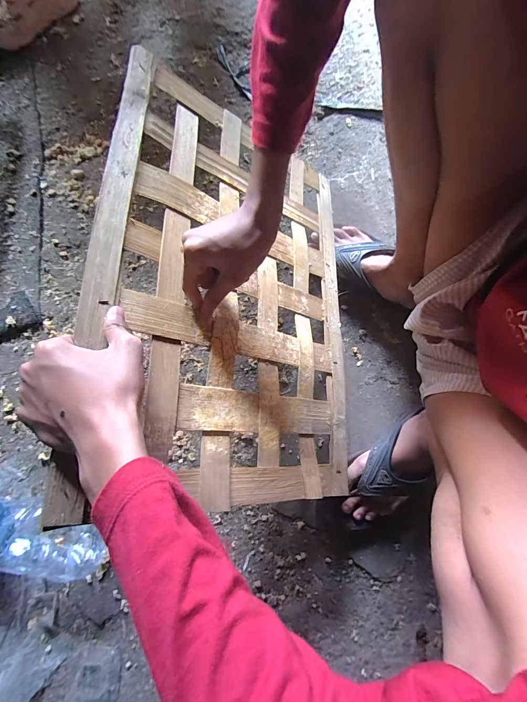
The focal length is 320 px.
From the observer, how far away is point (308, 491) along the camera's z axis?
0.387 metres

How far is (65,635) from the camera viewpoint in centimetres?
45.0

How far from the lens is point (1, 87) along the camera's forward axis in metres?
0.667

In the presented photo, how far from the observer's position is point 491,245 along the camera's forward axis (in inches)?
12.87

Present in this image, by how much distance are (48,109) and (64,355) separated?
749mm

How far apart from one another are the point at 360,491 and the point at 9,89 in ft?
3.430

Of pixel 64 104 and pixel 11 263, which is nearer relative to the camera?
pixel 11 263

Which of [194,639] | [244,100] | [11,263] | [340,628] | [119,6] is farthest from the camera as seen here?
[119,6]

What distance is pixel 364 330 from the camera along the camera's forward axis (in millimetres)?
563

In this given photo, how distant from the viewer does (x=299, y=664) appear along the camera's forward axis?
5.98 inches

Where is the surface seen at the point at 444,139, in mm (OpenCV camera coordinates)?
(156, -183, 274)

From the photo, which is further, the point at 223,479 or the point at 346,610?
the point at 346,610

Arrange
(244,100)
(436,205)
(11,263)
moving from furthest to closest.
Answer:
(244,100)
(11,263)
(436,205)

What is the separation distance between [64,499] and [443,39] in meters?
0.427

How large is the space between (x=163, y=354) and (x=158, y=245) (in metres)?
0.123

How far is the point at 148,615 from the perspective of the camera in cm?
15.7

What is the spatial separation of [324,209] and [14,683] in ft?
2.742

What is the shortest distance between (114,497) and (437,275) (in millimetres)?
400

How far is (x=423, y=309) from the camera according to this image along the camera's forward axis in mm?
367

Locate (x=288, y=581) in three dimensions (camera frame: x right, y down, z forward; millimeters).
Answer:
(38, 351, 482)

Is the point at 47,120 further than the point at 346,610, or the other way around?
the point at 47,120

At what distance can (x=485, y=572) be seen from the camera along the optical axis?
187mm

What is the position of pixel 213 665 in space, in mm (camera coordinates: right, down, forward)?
(-22, 137, 138)
